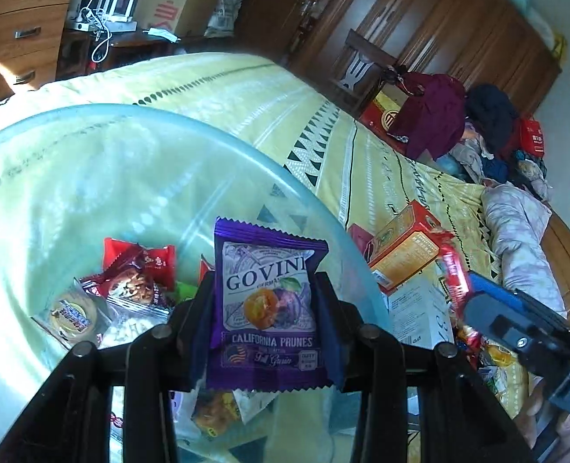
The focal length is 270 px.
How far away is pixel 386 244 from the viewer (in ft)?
1.387

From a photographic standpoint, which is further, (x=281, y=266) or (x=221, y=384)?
(x=281, y=266)

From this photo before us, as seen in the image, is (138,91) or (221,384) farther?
(138,91)

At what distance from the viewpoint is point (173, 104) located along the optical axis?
1.536 ft

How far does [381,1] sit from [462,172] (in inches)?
53.99

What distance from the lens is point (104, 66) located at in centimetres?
80.4

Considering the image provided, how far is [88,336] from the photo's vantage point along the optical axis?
5.96 inches

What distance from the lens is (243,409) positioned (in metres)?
0.189

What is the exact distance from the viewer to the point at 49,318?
138 millimetres

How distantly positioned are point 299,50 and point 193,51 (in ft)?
2.882

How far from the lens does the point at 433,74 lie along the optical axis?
5.173 ft

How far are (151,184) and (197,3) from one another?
1453 millimetres

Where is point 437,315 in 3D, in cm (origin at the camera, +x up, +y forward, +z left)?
(-9.9, 26.8, -17.8)

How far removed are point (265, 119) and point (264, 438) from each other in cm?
64.3

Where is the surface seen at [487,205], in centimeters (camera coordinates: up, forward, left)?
(11.6, 111.9, -106.9)

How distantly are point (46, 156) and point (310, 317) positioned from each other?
1.114 feet

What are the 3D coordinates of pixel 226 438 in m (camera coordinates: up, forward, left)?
(-0.179, 0.178, 0.044)

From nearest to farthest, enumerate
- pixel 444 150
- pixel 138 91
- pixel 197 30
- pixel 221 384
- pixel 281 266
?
pixel 221 384 → pixel 281 266 → pixel 138 91 → pixel 197 30 → pixel 444 150

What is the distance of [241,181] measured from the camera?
28.4 cm

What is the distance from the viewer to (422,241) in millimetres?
372

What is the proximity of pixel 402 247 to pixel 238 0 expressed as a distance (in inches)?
91.85

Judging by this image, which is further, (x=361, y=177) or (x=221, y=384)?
(x=361, y=177)

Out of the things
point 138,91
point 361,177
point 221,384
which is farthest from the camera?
point 361,177
